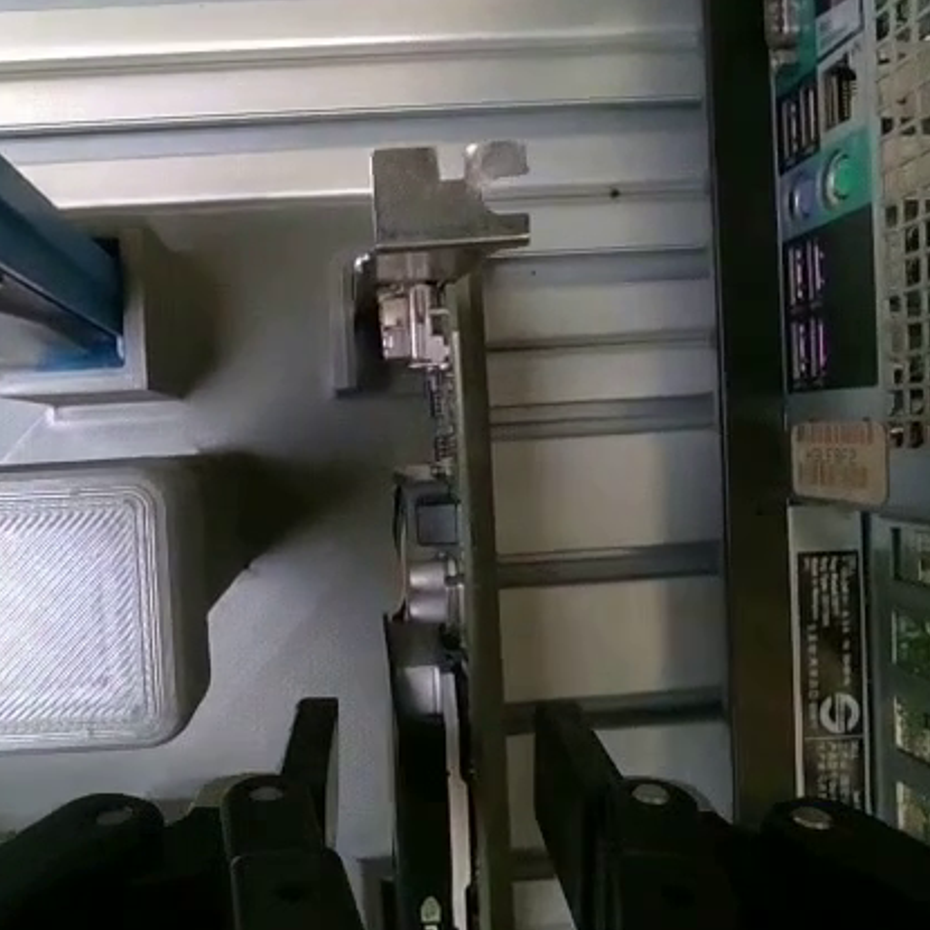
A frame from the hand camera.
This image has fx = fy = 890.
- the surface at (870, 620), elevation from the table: 1.6 cm
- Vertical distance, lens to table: 22.9 cm
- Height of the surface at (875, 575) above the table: 1.8 cm
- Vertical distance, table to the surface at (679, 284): 0.0 cm
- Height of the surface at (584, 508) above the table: 0.0 cm
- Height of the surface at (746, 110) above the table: 2.0 cm
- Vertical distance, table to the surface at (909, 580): 2.9 cm
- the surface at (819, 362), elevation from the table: 3.3 cm
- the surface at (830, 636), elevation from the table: 1.6 cm
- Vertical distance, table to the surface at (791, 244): 2.4 cm
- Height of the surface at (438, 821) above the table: 7.5 cm
